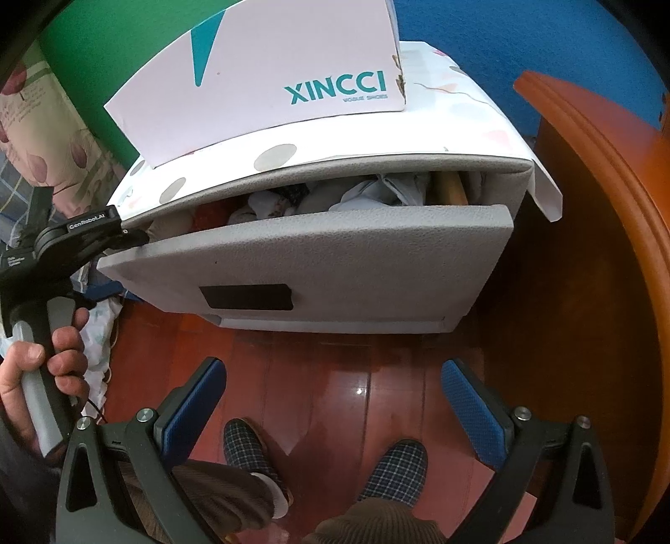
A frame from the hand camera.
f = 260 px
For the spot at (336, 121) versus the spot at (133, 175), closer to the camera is the spot at (336, 121).
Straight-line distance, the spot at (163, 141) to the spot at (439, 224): 0.274 m.
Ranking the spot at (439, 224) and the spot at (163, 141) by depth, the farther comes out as the spot at (163, 141).
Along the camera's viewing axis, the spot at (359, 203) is 0.192 m out.
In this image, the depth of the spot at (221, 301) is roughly 0.260 m.
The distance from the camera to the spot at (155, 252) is 0.195 m.
